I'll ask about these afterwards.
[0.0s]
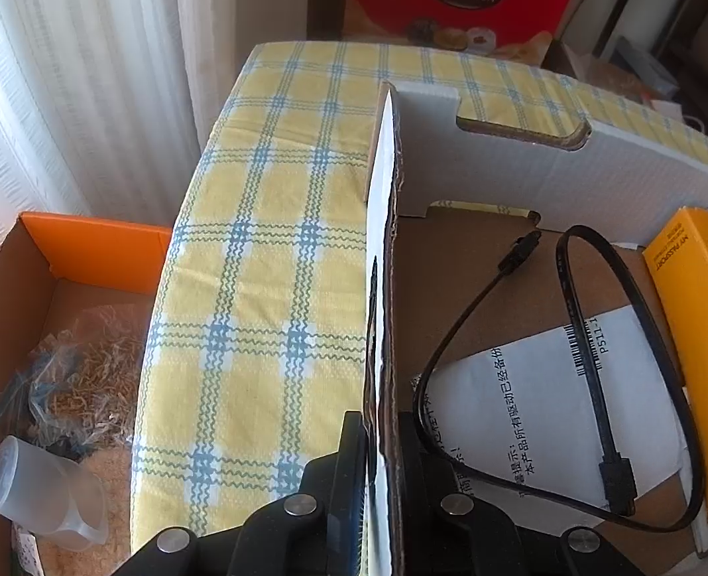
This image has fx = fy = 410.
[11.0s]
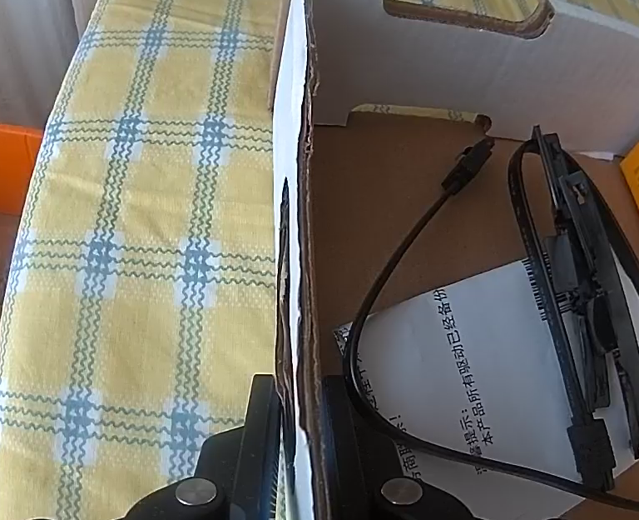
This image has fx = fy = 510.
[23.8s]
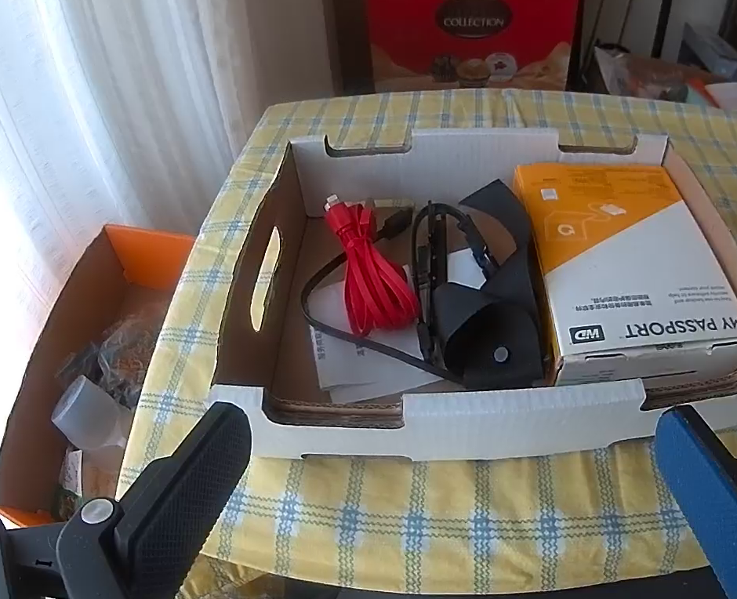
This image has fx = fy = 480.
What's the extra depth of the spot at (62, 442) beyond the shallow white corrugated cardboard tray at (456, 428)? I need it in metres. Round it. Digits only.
0.20

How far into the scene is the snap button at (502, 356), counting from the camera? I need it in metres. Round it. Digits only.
0.21

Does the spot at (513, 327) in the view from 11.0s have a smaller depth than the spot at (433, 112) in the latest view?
yes

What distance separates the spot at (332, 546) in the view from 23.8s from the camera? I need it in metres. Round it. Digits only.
0.20

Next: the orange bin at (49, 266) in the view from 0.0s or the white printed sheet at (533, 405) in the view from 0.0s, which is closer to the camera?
white printed sheet

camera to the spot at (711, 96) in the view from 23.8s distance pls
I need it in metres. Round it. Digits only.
0.69

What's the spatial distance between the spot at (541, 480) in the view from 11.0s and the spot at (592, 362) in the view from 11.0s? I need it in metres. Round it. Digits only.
0.04

